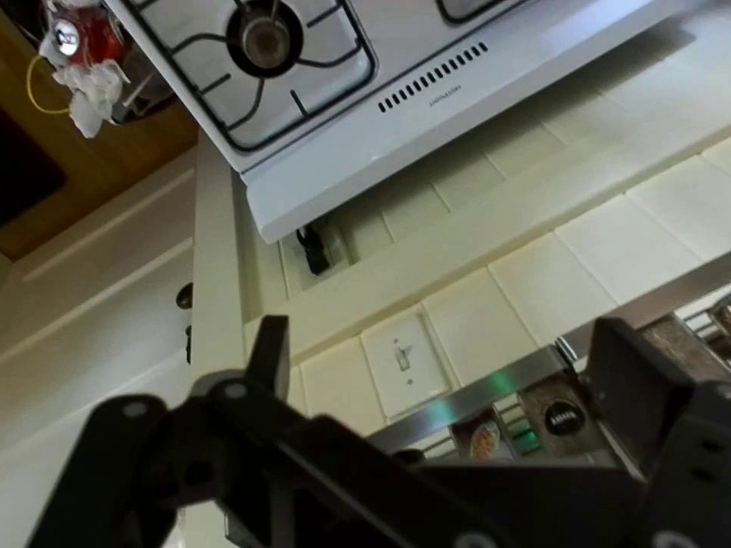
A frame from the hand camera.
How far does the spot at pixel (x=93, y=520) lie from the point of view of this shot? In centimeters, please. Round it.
8 centimeters
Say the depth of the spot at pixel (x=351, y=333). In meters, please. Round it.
0.69 meters
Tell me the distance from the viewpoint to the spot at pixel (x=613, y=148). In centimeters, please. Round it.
68 centimeters
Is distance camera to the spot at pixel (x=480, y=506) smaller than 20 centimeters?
yep
